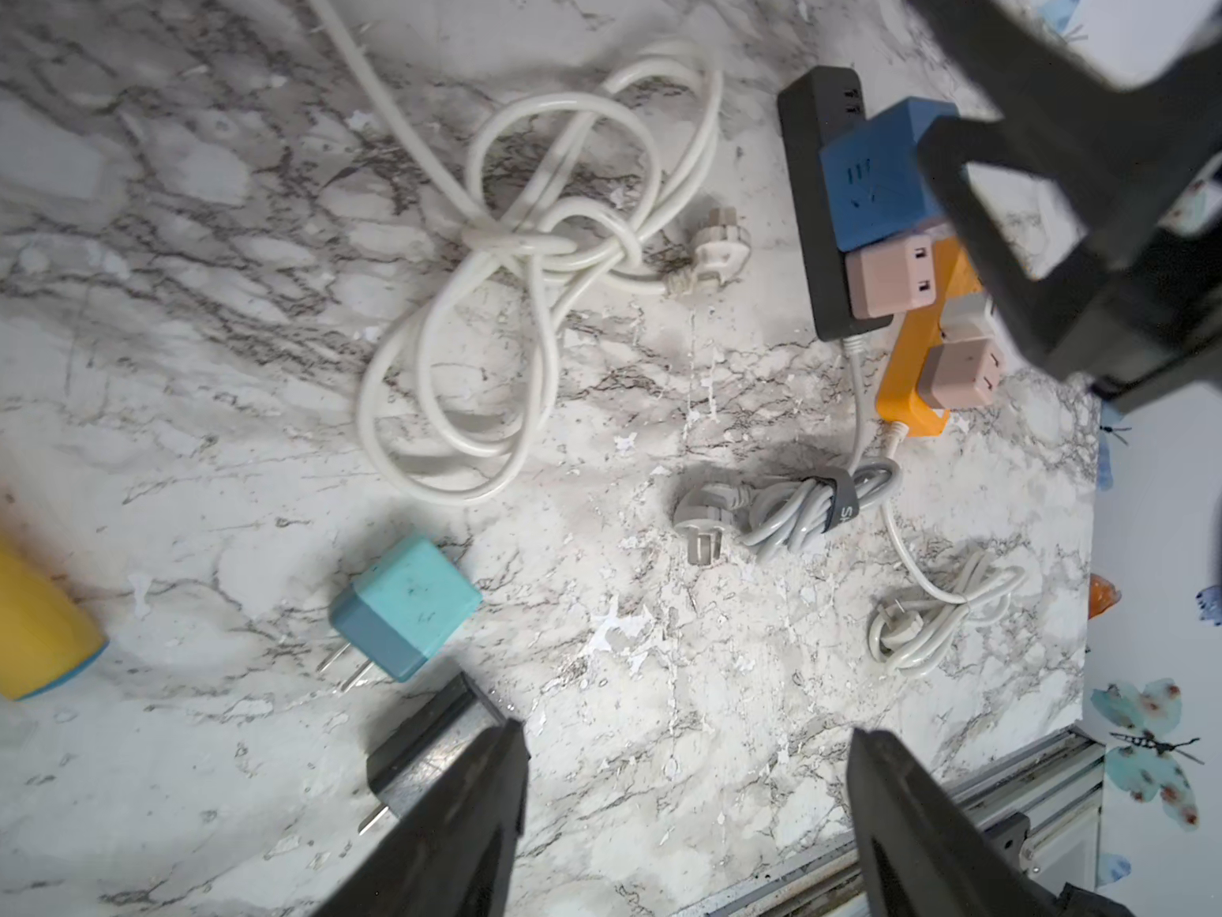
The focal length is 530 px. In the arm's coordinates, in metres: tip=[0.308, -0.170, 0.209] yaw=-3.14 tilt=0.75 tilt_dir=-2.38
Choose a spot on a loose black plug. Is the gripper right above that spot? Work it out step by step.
Loose black plug: pixel (413, 756)
Going straight down, the gripper lands at: (468, 580)
Error right in the image ≈ -0.021 m
Error up in the image ≈ -0.067 m
Image right, in the arm's axes = (cos(yaw), sin(yaw)) = (cos(-3.14), sin(-3.14)) = (-1.000, -0.002)
Image up, in the arm's axes = (-sin(yaw), cos(yaw)) = (0.002, -1.000)
Move = error right · image right + error up · image up = -0.021 · (-1.000, -0.002) + (-0.067) · (0.002, -1.000) = (0.021, 0.067) m
Goal = tip + move = (0.308, -0.170) + (0.021, 0.067) = (0.329, -0.103) m
Length of the move = √(0.021² + 0.067²) = 0.070 m
Lined up (within 0.02 m)? 0.070 ≥ 0.02, so no
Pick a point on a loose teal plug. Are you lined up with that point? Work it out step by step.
Loose teal plug: pixel (402, 603)
Going straight down, the gripper lands at: (468, 580)
Error right in the image ≈ -0.027 m
Error up in the image ≈ -0.005 m
Image right, in the arm's axes = (cos(yaw), sin(yaw)) = (cos(-3.14), sin(-3.14)) = (-1.000, -0.002)
Image up, in the arm's axes = (-sin(yaw), cos(yaw)) = (0.002, -1.000)
Move = error right · image right + error up · image up = -0.027 · (-1.000, -0.002) + (-0.005) · (0.002, -1.000) = (0.027, 0.005) m
Goal = tip + move = (0.308, -0.170) + (0.027, 0.005) = (0.335, -0.165) m
Length of the move = √(0.027² + 0.005²) = 0.027 m
Lined up (within 0.02 m)? 0.027 ≥ 0.02, so no
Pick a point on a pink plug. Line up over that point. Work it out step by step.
Pink plug: pixel (890, 285)
Going straight down, the gripper lands at: (468, 580)
Error right in the image ≈ 0.234 m
Error up in the image ≈ 0.152 m
Image right, in the arm's axes = (cos(yaw), sin(yaw)) = (cos(-3.14), sin(-3.14)) = (-1.000, -0.002)
Image up, in the arm's axes = (-sin(yaw), cos(yaw)) = (0.002, -1.000)
Move = error right · image right + error up · image up = 0.234 · (-1.000, -0.002) + 0.152 · (0.002, -1.000) = (-0.234, -0.152) m
Goal = tip + move = (0.308, -0.170) + (-0.234, -0.152) = (0.074, -0.322) m
Length of the move = √((-0.234)² + (-0.152)²) = 0.279 m
Lined up before moving (within 0.02 m)? 0.279 ≥ 0.02, so no
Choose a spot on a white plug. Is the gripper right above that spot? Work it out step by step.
White plug: pixel (969, 317)
Going straight down, the gripper lands at: (468, 580)
Error right in the image ≈ 0.339 m
Error up in the image ≈ 0.149 m
Image right, in the arm's axes = (cos(yaw), sin(yaw)) = (cos(-3.14), sin(-3.14)) = (-1.000, -0.002)
Image up, in the arm's axes = (-sin(yaw), cos(yaw)) = (0.002, -1.000)
Move = error right · image right + error up · image up = 0.339 · (-1.000, -0.002) + 0.149 · (0.002, -1.000) = (-0.339, -0.150) m
Goal = tip + move = (0.308, -0.170) + (-0.339, -0.150) = (-0.031, -0.320) m
Length of the move = √((-0.339)² + (-0.150)²) = 0.371 m
Lined up (within 0.02 m)? 0.371 ≥ 0.02, so no
